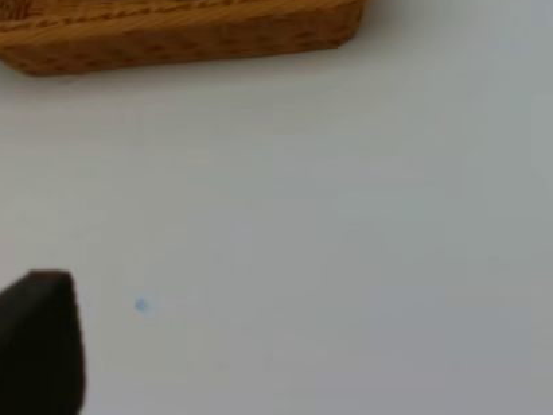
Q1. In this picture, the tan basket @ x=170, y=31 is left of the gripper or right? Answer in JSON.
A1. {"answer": "left"}

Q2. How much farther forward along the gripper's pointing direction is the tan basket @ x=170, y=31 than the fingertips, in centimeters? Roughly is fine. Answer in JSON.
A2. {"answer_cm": 38}

